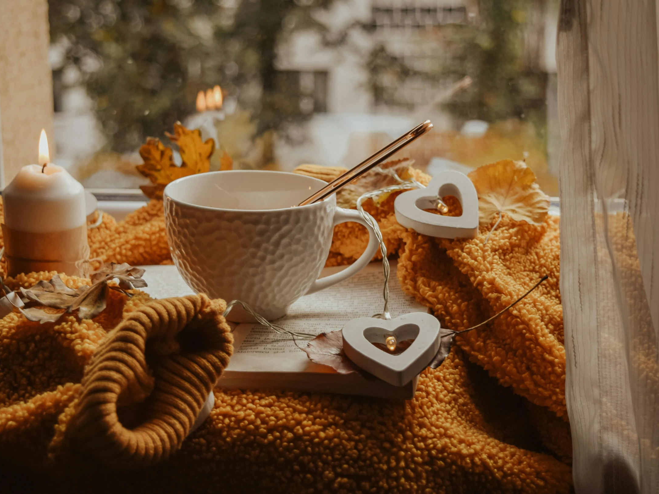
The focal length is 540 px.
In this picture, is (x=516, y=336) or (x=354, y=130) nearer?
(x=516, y=336)

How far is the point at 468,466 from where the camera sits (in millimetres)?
405

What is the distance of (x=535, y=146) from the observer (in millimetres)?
956

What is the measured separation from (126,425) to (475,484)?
0.26 meters

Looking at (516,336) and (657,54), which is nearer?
(657,54)

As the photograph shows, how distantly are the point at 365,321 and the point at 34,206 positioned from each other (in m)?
0.34

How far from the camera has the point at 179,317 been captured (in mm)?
354

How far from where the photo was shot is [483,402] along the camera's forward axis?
0.51 meters

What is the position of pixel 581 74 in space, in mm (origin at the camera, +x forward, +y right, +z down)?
(376, 176, -120)

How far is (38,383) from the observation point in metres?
0.41

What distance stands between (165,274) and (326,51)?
1.74ft

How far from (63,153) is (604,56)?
0.98 meters

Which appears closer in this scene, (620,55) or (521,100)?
(620,55)

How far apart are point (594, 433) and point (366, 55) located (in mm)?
747

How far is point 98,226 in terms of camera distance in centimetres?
73

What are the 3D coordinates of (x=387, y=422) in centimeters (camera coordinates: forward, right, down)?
(41, 4, 14)

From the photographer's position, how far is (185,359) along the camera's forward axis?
36 cm

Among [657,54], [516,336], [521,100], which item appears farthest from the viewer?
[521,100]

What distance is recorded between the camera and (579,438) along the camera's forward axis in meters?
0.41

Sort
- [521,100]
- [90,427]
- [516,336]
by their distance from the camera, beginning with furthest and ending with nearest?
1. [521,100]
2. [516,336]
3. [90,427]

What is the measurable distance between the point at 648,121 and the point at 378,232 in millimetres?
242

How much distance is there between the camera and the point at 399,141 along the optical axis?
515 millimetres

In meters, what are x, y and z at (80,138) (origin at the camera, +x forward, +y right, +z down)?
(1.02, -0.48, -0.21)
